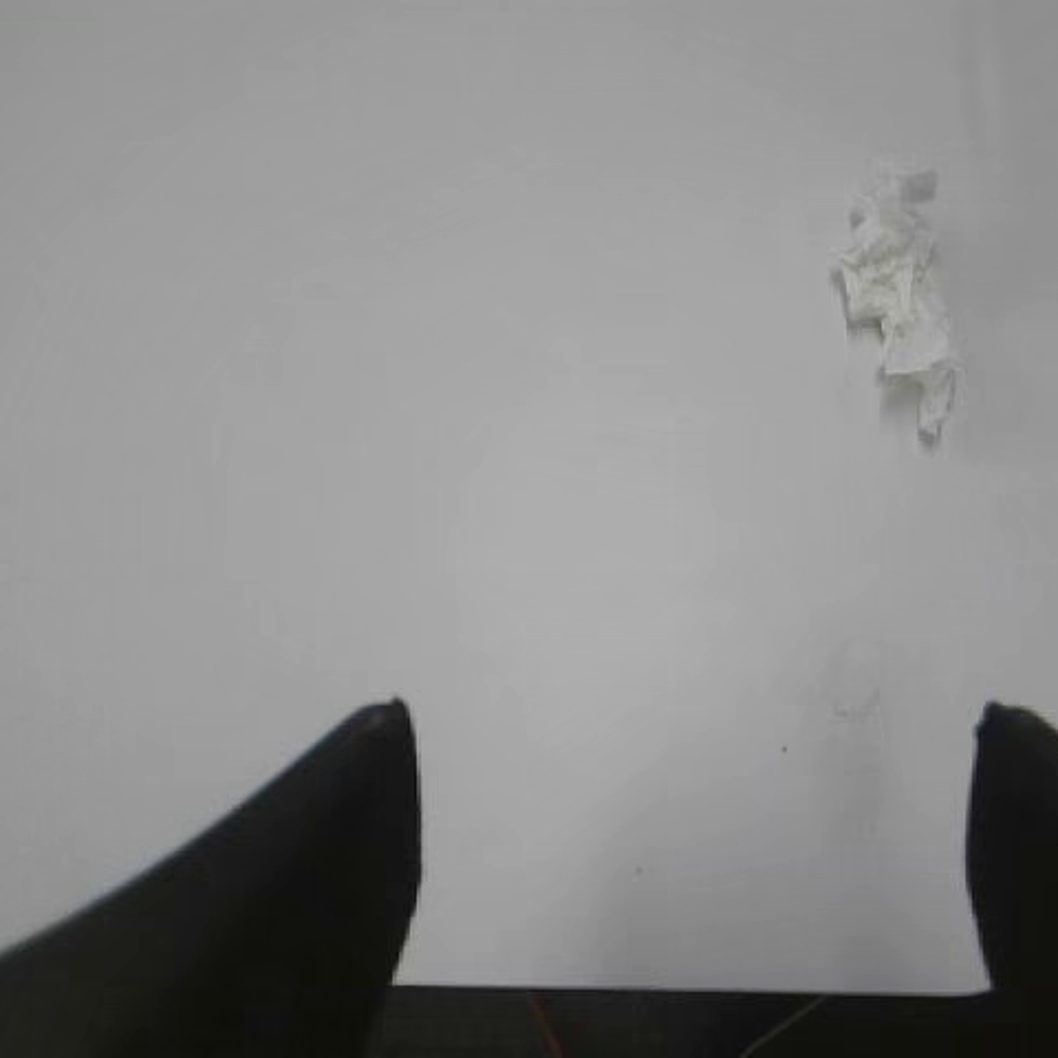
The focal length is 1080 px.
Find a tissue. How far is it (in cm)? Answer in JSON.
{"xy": [884, 270], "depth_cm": 38.2}
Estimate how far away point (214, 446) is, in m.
0.391
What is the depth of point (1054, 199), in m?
0.414
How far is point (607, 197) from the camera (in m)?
0.417
